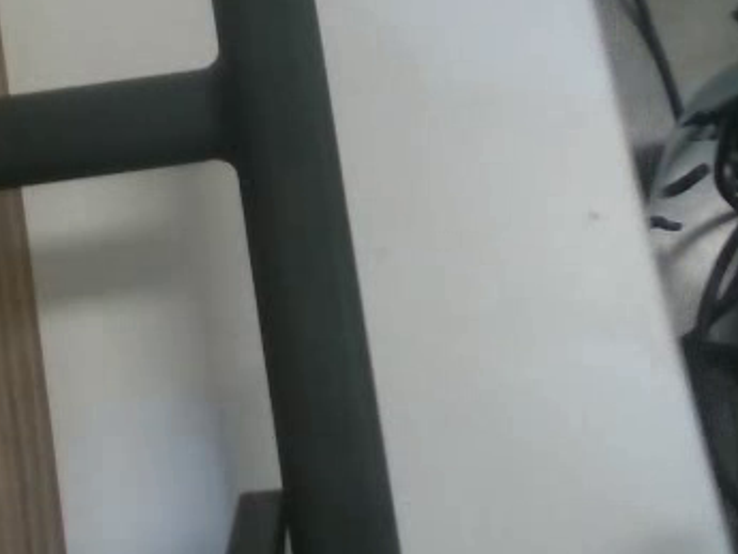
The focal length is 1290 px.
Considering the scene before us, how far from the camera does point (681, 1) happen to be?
0.863m

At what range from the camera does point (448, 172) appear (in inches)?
10.26

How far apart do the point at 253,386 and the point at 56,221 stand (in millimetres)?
51

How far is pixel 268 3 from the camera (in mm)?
174

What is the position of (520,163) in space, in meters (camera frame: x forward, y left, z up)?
(0.262, -0.031, 0.023)

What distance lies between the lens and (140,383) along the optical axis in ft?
0.822

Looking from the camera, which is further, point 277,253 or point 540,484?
point 540,484

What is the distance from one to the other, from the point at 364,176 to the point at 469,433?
55mm

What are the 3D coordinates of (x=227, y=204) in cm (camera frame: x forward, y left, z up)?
(25.7, 2.8, 1.5)

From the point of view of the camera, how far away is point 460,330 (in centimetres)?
25.6

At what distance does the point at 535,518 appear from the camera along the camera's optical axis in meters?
0.251

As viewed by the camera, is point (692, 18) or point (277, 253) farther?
point (692, 18)

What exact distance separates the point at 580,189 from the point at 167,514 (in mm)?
104

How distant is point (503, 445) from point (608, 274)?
4.0cm

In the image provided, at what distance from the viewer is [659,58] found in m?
0.850

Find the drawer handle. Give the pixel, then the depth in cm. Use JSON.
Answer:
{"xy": [302, 302], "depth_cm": 16.9}

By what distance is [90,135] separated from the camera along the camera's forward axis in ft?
0.577
